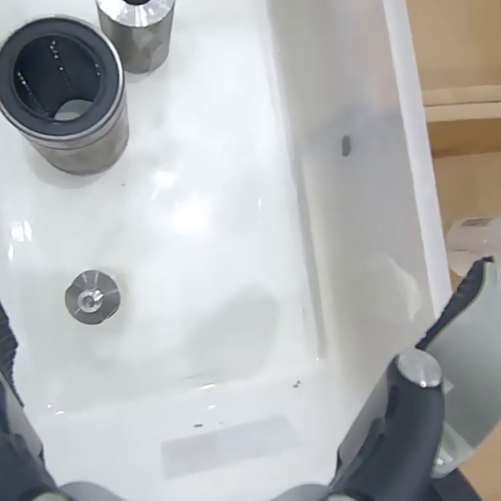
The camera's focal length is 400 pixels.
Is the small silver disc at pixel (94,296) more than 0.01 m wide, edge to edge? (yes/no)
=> yes
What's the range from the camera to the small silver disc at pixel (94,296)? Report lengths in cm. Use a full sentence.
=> The depth of the small silver disc at pixel (94,296) is 18.7 cm.
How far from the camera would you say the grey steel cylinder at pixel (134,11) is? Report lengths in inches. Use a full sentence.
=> The grey steel cylinder at pixel (134,11) has a depth from the camera of 7.1 in.
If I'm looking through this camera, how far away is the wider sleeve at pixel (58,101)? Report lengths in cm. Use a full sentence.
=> The z-distance from the camera to the wider sleeve at pixel (58,101) is 21.3 cm.
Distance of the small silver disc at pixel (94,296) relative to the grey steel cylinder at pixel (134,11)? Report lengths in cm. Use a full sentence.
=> A straight line from the grey steel cylinder at pixel (134,11) to the small silver disc at pixel (94,296) would be 13.2 cm long.
